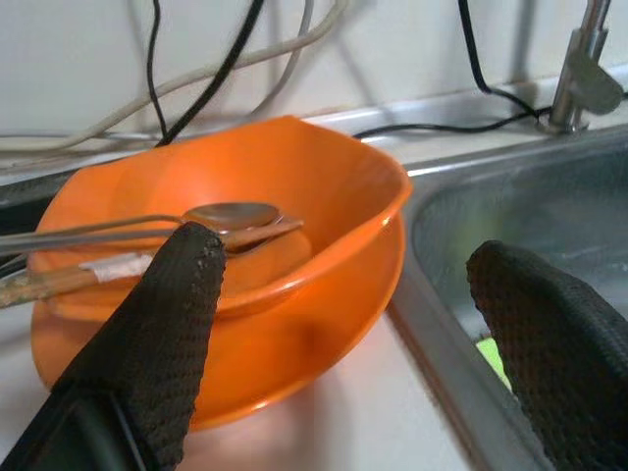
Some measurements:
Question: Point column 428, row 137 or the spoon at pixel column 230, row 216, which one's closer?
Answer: the spoon at pixel column 230, row 216

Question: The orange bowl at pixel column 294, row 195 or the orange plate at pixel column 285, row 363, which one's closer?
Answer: the orange plate

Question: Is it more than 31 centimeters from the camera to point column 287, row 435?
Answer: No.

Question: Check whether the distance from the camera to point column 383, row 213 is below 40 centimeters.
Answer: Yes.

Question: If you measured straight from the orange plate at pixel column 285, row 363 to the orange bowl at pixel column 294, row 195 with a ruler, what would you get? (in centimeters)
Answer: approx 12.7 centimeters

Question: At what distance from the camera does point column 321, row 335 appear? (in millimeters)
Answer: It's roughly 187 millimeters from the lens.

